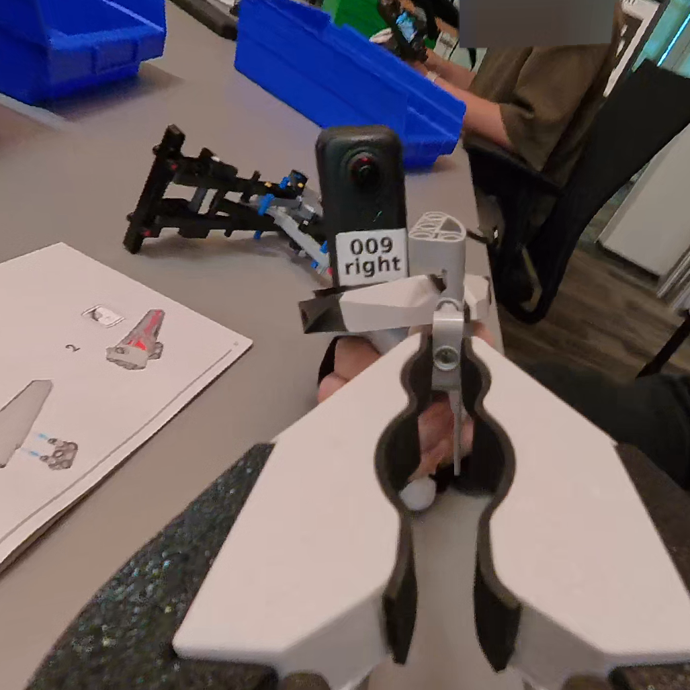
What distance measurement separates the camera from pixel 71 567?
0.716ft

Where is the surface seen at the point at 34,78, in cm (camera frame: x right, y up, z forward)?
(-22.2, 19.6, 48.8)

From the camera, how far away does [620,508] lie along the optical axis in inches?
2.92

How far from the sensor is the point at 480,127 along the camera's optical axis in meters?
1.124

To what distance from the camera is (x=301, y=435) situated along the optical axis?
0.101m

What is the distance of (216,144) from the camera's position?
1.965 ft

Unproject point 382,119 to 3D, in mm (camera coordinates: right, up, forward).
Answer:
(63, 291, 751)

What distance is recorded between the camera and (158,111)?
0.601m

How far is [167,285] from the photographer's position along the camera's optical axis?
37.9 cm

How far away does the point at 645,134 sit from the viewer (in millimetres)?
1162

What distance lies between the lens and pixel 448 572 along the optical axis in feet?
0.873

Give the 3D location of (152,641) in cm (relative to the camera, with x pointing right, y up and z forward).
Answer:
(-2.2, -3.6, 6.7)
